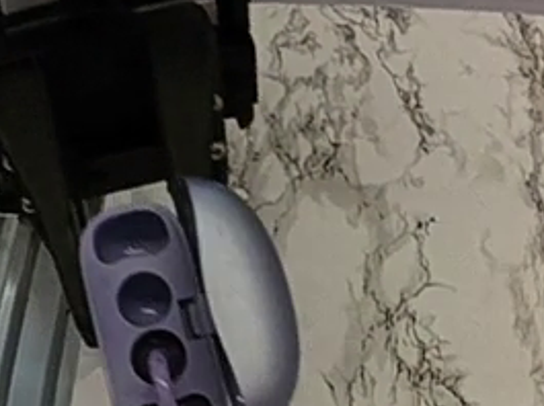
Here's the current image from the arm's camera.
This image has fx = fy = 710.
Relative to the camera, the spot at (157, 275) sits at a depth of 17 centimeters.
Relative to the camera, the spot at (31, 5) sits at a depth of 22 centimeters.
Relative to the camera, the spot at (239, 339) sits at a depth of 15 centimeters.
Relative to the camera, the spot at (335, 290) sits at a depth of 44 centimeters.
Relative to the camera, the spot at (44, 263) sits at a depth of 45 centimeters.
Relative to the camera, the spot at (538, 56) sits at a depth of 59 centimeters.
